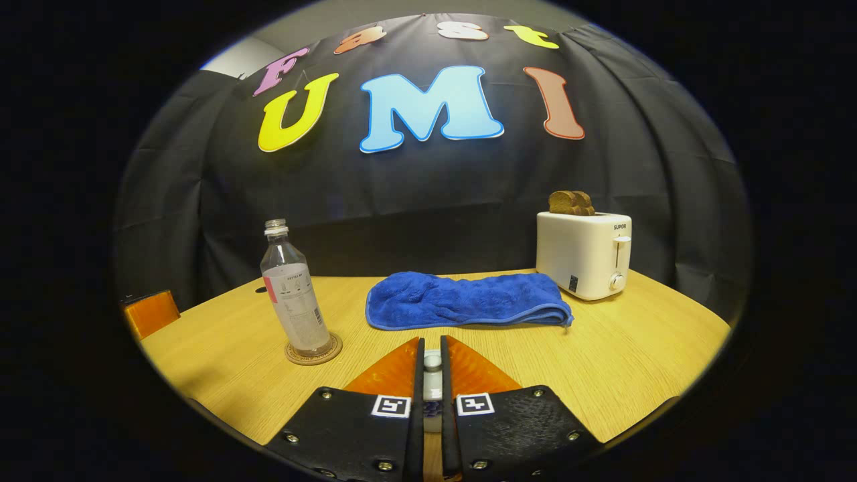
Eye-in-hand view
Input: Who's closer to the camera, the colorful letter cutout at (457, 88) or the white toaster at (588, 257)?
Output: The white toaster.
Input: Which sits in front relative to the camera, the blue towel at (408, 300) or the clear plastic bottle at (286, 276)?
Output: The clear plastic bottle.
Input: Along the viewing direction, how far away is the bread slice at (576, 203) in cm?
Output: Around 32.0 cm.
